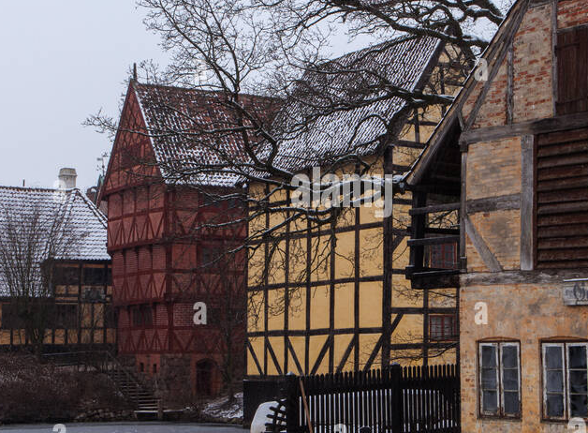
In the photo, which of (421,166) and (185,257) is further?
(185,257)

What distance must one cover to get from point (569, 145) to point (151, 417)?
29.4 m

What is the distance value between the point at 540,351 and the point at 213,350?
30.0m

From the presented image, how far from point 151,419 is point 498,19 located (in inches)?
1015

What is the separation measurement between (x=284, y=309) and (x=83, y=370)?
14563mm

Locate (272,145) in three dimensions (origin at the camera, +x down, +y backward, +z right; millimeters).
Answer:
(-1374, -23139, -407)

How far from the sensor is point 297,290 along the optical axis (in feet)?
113

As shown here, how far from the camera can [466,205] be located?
17.9 metres

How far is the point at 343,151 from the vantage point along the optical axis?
22864 mm

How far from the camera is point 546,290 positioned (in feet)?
54.0

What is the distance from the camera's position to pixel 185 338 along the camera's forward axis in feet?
149

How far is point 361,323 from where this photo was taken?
31659 mm

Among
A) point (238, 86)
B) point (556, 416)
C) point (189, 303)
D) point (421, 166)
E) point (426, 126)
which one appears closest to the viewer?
point (556, 416)

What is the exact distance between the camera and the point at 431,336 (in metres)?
30.9

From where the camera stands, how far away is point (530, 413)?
16.5 meters

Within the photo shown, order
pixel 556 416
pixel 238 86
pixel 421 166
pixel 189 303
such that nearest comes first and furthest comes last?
1. pixel 556 416
2. pixel 421 166
3. pixel 238 86
4. pixel 189 303

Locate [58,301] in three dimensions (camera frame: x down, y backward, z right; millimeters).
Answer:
(3730, -52530, -10339)

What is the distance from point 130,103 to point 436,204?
28.7 meters

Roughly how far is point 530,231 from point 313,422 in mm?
8089

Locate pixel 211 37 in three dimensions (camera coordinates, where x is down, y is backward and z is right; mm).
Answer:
(-3732, -24984, -1730)

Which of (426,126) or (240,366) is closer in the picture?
(426,126)

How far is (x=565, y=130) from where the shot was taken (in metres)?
16.4
